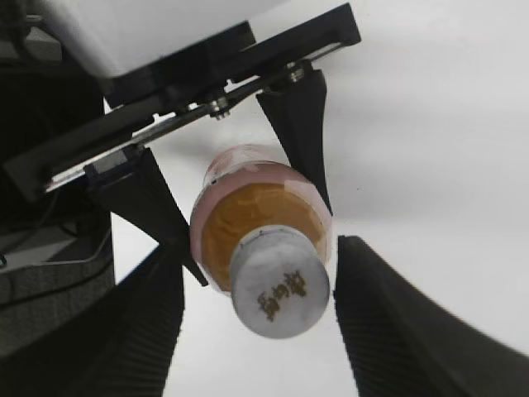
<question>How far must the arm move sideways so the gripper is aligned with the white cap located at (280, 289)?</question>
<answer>Right 5 mm.</answer>
